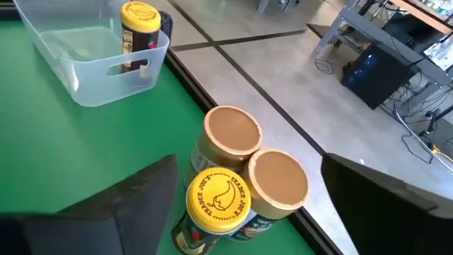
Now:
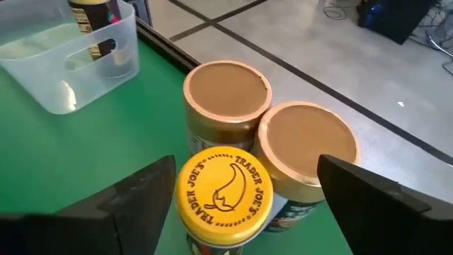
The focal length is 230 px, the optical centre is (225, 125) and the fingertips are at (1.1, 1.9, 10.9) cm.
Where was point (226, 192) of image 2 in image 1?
[222, 198]
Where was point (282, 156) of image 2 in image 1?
[261, 184]
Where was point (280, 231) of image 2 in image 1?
[244, 239]
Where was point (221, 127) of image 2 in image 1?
[225, 155]
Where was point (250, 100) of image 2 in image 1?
[246, 142]
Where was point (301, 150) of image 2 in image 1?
[274, 183]
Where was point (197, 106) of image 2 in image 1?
[212, 137]
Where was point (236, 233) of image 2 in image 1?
[224, 225]
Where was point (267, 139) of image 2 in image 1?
[253, 171]
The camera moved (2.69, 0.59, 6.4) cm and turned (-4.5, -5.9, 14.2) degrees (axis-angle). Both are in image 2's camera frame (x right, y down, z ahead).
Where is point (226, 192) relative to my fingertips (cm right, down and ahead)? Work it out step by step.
Match in image 1: (222, 198)
Lens distortion: small
With the camera's turn undone = (222, 198) rotated by (4.5, 5.9, -14.2) degrees = (261, 175)
Shift in x = 261 - 226 = 35 px
Pixels from centre = 261 - 225 = 36 px
Depth = (focal length × move right - pixels from centre × move ahead) / shift = (230 × 2.69 - 36 × 6.4) / 35 = (618.7 - 230.4) / 35 = 388.3 / 35 = 11.1 cm
Right of the camera = (x - centre x) × depth / focal length = (226 - 225) × 11.1 / 230 = 0.0 cm
Down from the camera = (y - centre y) × depth / focal length = (192 - 125) × 11.1 / 230 = 3.2 cm
Offset = (right, down, depth) - fingertips = (0.0, 3.2, 11.1) - (1.1, 1.9, 10.9) = (-1.1, 1.3, 0.2) cm
Would closing now pinch that exact spot? maybe
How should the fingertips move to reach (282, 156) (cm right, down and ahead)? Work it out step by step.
Match in image 1: (261, 184)
Lens distortion: small
With the camera's turn undone = (261, 184) rotated by (4.5, 5.9, -14.2) degrees = (296, 153)
Shift in x = 296 - 282 = 14 px
Pixels from centre = 296 - 225 = 71 px
Depth = (focal length × move right - pixels from centre × move ahead) / shift = (230 × 2.69 - 71 × 6.4) / 14 = (618.7 - 454.4) / 14 = 164.3 / 14 = 11.7 cm
Right of the camera = (x - centre x) × depth / focal length = (282 - 225) × 11.7 / 230 = 2.9 cm
Down from the camera = (y - centre y) × depth / focal length = (156 - 125) × 11.7 / 230 = 1.6 cm
Offset = (right, down, depth) - fingertips = (2.9, 1.6, 11.7) - (1.1, 1.9, 10.9) = (1.8, -0.3, 0.8) cm
Would closing now pinch that exact spot? maybe
